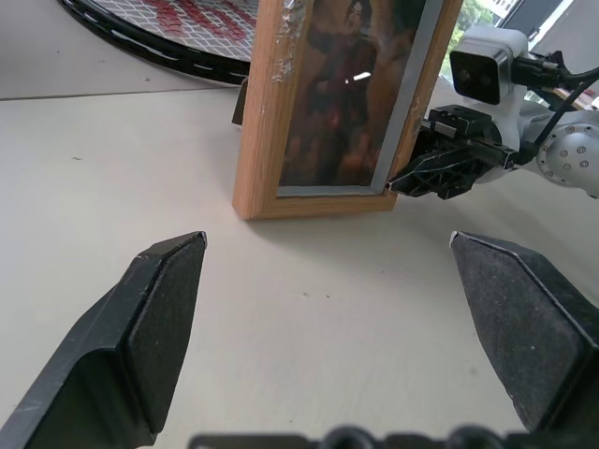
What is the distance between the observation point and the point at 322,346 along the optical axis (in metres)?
0.184

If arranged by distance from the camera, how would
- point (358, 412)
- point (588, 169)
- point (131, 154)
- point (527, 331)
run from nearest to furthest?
point (527, 331)
point (358, 412)
point (131, 154)
point (588, 169)

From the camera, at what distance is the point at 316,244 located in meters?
0.233

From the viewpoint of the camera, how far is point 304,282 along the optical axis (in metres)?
0.209

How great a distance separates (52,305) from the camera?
145 millimetres

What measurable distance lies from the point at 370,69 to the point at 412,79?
0.031 meters

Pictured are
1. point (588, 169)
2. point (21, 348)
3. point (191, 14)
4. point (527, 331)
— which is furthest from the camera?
point (191, 14)

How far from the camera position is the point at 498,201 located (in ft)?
1.249

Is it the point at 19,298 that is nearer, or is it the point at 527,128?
the point at 19,298

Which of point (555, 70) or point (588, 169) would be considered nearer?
point (555, 70)

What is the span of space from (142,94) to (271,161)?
0.430 feet

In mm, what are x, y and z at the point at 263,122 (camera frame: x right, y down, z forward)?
(-18, -52, 186)

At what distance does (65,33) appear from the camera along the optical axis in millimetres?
272

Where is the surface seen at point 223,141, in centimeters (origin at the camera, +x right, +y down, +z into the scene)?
(-5.4, -6.0, 26.2)

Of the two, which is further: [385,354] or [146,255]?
[385,354]

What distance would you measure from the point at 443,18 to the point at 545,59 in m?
0.086

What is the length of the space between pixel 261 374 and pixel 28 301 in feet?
0.321

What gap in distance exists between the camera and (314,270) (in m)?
0.217

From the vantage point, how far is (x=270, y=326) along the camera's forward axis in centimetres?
17.9

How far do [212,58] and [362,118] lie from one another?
14.6 centimetres

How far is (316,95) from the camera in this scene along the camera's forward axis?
0.208 metres

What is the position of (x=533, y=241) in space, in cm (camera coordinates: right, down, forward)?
(22.5, 1.5, 35.2)
